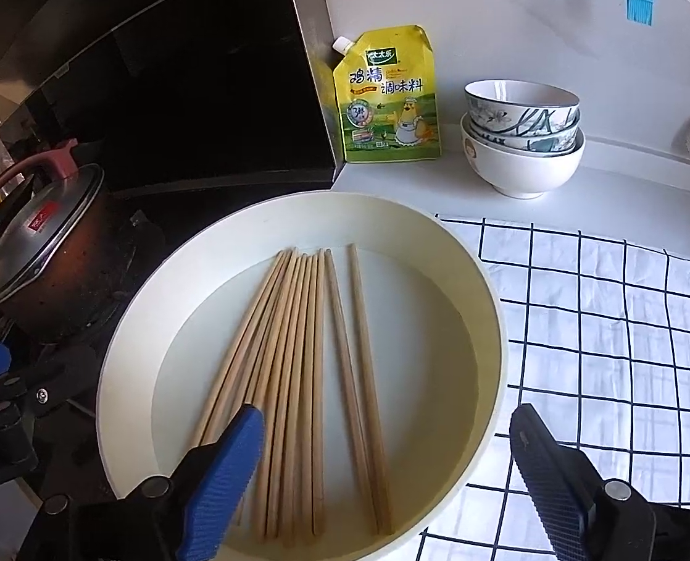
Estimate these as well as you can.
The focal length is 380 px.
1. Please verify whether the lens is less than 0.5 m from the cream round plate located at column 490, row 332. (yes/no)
yes
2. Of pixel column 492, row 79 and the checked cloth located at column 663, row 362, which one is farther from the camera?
pixel column 492, row 79
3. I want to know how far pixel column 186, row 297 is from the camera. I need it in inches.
12.8 in
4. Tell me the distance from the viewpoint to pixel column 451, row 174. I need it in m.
0.431 m
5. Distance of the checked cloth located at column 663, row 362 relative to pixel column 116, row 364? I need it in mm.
440 mm
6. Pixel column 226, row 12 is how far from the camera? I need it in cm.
32.8 cm
